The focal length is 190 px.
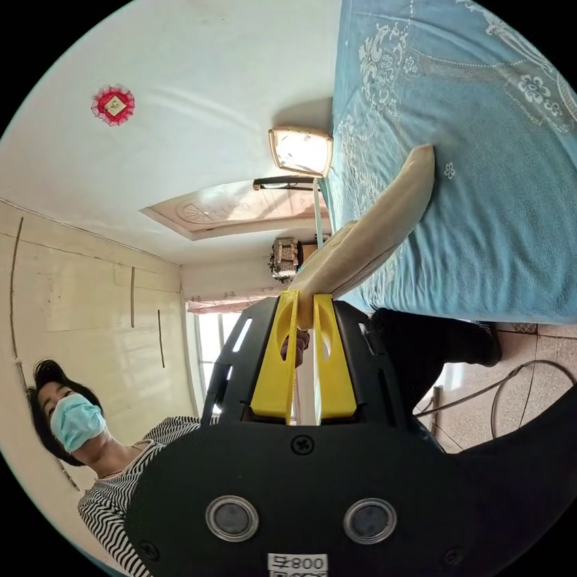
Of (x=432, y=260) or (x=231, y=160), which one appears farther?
(x=231, y=160)

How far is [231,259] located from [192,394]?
9.234ft

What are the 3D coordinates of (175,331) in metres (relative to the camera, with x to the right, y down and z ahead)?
(-2.139, 0.775, 3.203)

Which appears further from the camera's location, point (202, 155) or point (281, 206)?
point (281, 206)

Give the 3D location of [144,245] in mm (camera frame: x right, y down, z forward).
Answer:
(-2124, -653, 2349)

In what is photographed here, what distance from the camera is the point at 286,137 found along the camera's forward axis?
876 mm

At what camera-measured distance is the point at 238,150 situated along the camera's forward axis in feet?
3.290

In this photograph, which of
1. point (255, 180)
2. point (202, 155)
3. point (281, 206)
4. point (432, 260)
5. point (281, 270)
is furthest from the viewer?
point (281, 270)

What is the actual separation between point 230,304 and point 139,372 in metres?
1.934

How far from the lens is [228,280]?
337.1 cm

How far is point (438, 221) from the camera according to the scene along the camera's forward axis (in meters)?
0.203

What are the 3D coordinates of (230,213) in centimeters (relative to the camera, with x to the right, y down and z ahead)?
(-64.7, -83.2, 199.8)

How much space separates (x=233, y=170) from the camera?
47.18 inches

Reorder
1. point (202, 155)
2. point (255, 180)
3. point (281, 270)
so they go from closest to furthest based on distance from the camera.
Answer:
point (202, 155) < point (255, 180) < point (281, 270)

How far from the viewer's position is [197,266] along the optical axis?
11.319ft

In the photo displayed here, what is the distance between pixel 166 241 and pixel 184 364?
7.832 ft

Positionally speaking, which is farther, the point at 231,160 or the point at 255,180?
the point at 255,180

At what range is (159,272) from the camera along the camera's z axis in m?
2.919

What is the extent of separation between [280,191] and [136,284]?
252.0 centimetres

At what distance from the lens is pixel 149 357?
250.2cm

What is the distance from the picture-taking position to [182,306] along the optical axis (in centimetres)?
341.2

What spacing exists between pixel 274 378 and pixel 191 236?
2.775 metres

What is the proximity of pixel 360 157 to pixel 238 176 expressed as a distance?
105.0cm
